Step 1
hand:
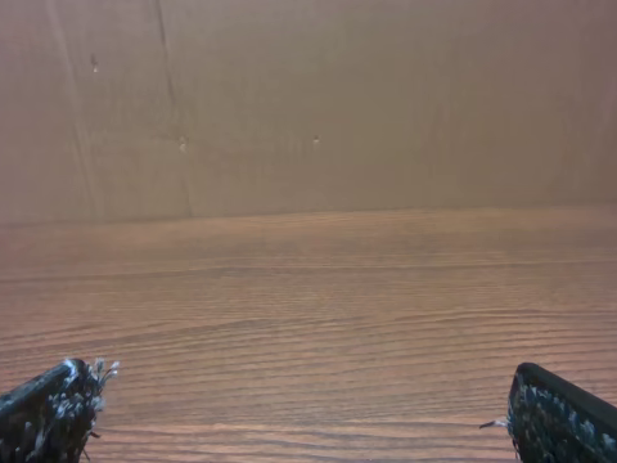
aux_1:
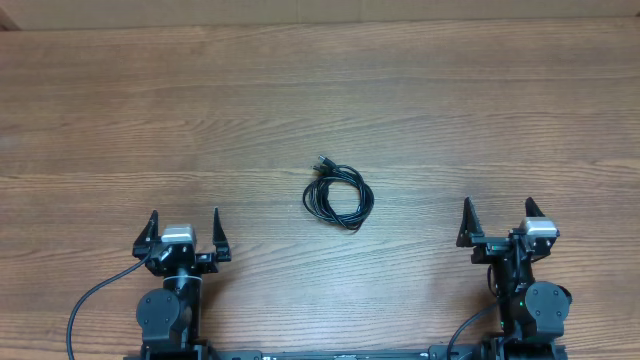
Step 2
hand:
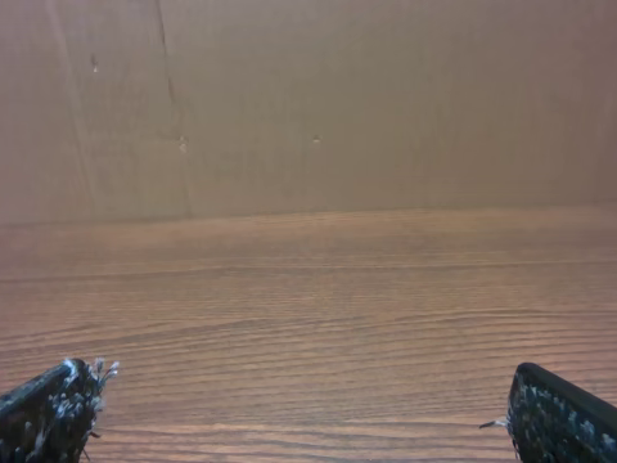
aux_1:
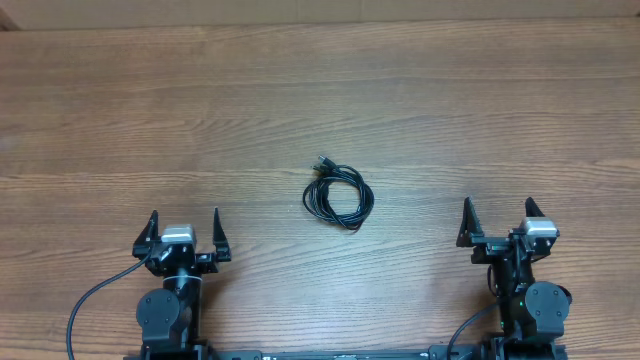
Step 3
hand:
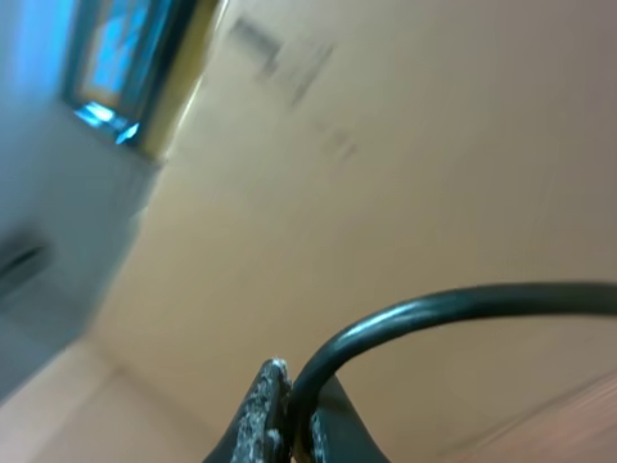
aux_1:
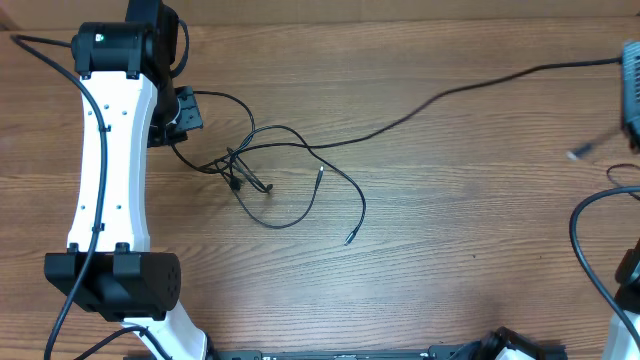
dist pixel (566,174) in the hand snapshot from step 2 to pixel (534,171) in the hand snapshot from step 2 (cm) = 4.9
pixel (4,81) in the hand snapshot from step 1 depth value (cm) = 56.2
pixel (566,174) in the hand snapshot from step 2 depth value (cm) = 61.5
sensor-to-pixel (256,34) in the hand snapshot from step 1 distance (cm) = 53.8
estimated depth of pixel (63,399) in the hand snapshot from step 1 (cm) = 8.3
